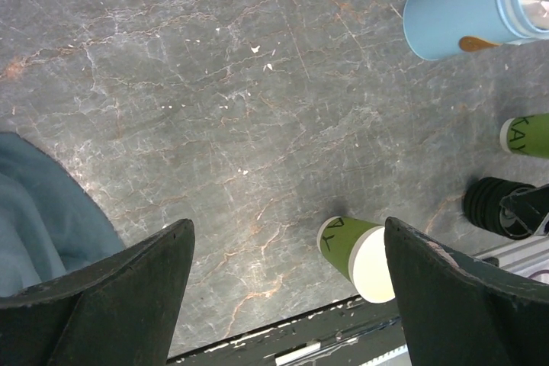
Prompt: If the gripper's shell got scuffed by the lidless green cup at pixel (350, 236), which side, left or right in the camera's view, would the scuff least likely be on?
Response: left

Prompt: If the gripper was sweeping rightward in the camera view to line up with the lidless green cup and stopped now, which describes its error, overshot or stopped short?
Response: stopped short

